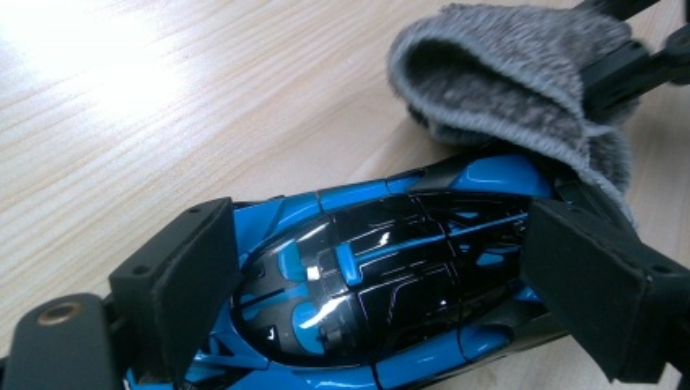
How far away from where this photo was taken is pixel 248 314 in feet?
0.279

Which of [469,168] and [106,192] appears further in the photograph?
[106,192]

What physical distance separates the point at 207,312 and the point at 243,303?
13 mm

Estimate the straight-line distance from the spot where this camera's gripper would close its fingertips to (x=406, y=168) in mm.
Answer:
54

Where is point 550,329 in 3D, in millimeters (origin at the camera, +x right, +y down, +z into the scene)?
(52, 34, 89)

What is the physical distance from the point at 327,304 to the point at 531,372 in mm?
83

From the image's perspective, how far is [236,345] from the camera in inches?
3.23

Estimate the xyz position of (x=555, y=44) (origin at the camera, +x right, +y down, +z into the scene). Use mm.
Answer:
(70, -50, 117)

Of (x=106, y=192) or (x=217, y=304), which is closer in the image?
(x=217, y=304)

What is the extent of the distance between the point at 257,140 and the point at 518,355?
134mm

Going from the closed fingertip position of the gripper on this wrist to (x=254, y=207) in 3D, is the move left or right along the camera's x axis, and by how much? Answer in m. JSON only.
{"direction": "left", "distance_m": 0.035}

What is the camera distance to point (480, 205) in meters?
0.099

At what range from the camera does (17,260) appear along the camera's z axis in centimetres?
12.3

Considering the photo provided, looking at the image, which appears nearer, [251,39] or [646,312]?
[646,312]

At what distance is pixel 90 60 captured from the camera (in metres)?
0.180

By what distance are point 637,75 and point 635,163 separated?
7.2cm

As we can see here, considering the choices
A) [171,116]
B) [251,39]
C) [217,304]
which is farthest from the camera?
[251,39]

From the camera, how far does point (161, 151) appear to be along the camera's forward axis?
0.154 metres

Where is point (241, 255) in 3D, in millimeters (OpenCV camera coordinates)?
(-27, 16, 93)

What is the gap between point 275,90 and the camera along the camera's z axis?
18.1 cm

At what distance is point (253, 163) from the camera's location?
0.155 meters

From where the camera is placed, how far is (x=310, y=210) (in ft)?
0.326

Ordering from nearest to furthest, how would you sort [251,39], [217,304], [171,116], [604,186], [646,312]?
[646,312] < [217,304] < [604,186] < [171,116] < [251,39]

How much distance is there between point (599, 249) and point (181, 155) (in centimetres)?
15.1

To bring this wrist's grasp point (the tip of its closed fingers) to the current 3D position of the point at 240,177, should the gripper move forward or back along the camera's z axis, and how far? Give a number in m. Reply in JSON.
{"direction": "forward", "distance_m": 0.037}

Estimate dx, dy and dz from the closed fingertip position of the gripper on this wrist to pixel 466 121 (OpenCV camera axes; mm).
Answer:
(30, -32, 2)

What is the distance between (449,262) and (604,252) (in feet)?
0.107
